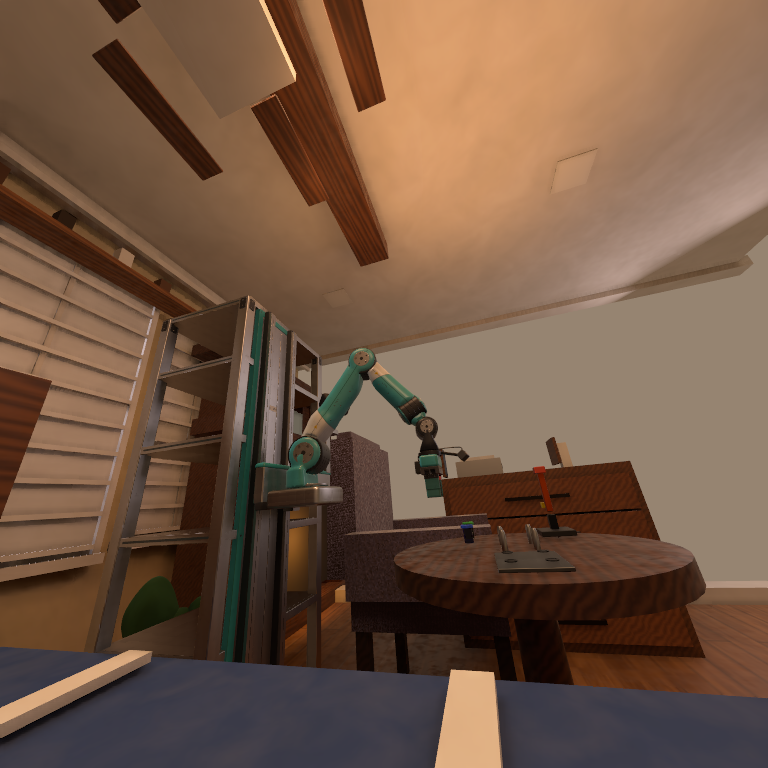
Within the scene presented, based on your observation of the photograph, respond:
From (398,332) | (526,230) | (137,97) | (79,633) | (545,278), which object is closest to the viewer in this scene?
(137,97)

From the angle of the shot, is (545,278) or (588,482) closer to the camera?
(588,482)

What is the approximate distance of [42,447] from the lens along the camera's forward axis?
1571mm

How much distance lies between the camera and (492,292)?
3.235m

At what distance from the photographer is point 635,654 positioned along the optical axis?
1717 mm

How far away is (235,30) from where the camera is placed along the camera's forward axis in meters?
0.998

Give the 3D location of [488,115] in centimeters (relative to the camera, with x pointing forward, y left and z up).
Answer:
(171.4, -61.4, 157.7)

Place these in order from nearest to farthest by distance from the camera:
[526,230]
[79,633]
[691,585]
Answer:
[691,585]
[79,633]
[526,230]

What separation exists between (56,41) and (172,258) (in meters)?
1.290

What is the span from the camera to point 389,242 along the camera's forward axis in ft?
8.203

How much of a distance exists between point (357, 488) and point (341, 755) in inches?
57.15

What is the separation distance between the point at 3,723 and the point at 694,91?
3.176 meters

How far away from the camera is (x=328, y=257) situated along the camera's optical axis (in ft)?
8.528

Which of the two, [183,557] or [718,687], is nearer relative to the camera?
[718,687]

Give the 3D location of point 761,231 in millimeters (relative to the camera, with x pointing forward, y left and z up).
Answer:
(2715, -3513, 1419)

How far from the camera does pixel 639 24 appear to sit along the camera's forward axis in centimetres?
141.9

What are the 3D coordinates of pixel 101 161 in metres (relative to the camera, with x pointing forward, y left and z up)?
(1.777, 1.720, 1.355)

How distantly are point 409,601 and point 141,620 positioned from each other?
3.493ft

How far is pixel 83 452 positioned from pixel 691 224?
4.924 m

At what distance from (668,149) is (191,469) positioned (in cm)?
412.9

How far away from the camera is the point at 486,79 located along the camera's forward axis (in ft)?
5.131

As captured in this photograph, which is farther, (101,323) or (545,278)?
(545,278)

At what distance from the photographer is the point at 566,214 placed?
238.0 centimetres
